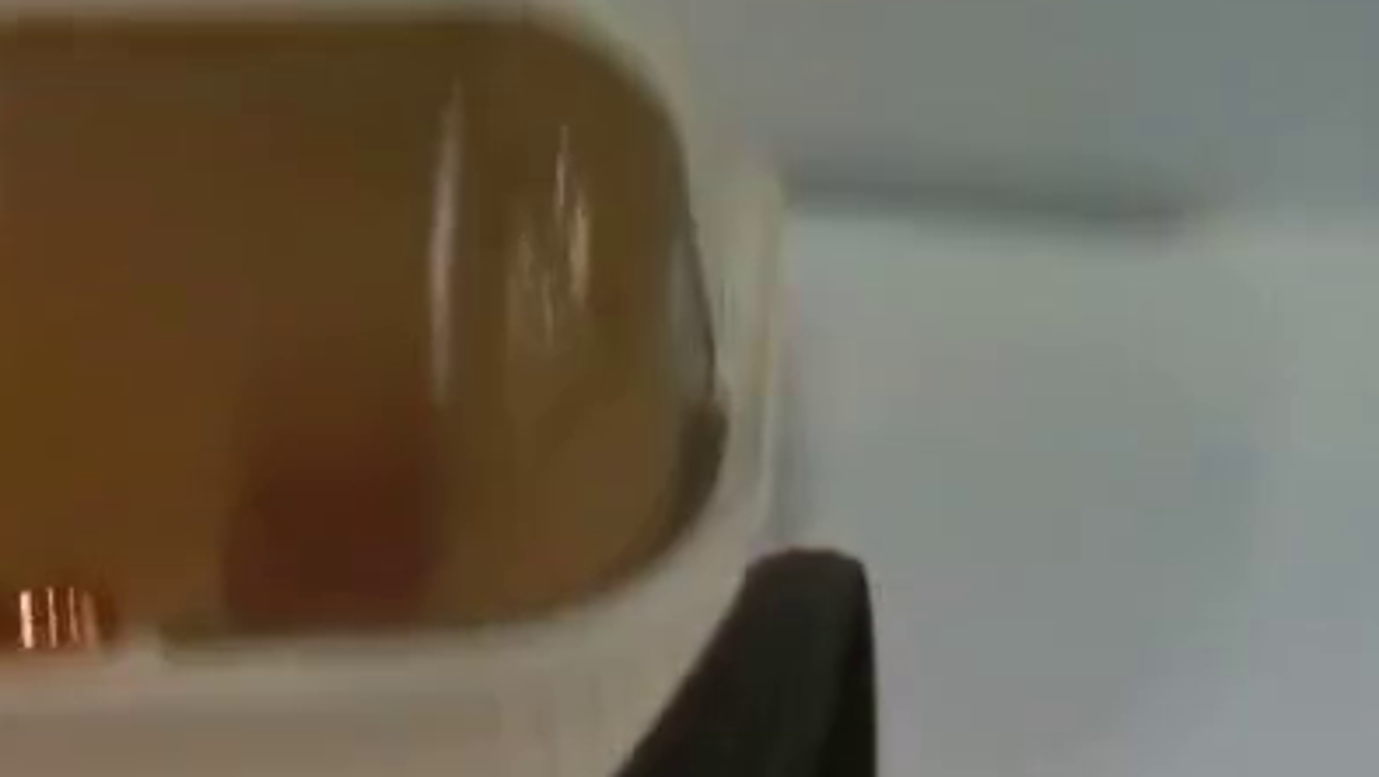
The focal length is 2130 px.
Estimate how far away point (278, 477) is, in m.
0.54
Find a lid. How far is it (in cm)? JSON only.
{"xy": [281, 320], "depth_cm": 54.8}
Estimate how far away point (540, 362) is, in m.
0.55
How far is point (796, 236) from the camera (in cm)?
88.9
